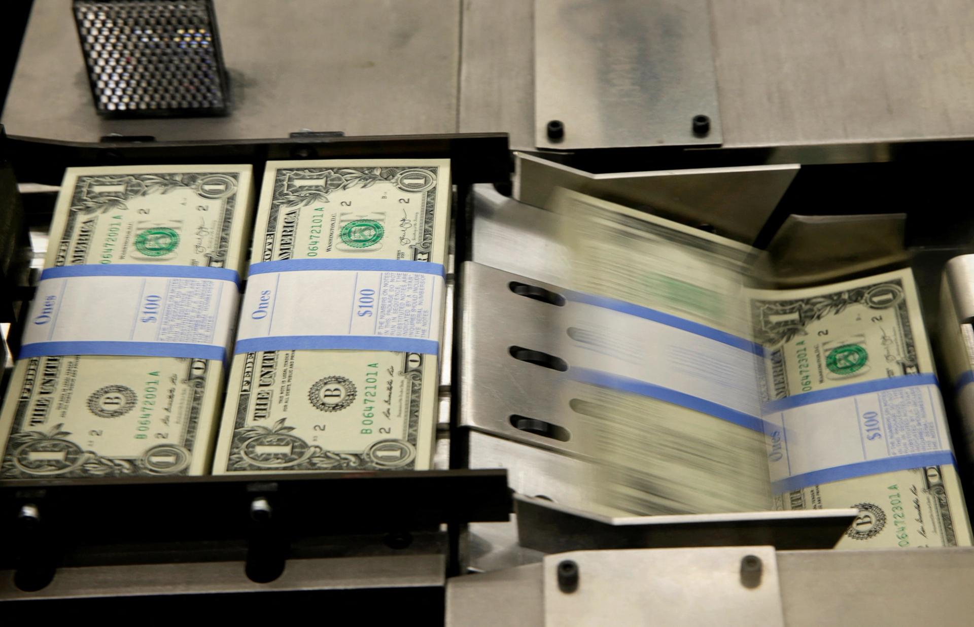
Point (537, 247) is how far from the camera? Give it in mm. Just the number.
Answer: 630
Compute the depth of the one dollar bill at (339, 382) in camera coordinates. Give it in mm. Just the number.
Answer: 551
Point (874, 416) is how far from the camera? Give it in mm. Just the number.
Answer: 593
